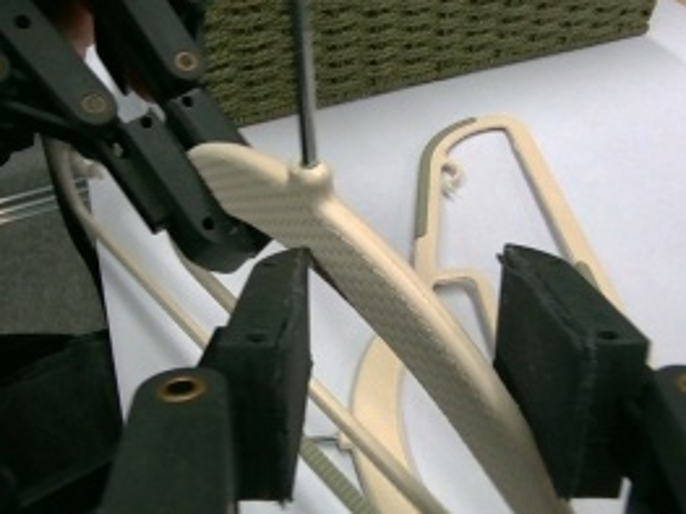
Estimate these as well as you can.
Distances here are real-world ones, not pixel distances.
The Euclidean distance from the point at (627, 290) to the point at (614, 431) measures 0.22 m.
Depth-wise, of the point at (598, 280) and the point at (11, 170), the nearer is the point at (598, 280).
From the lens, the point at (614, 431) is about 0.07 m away.
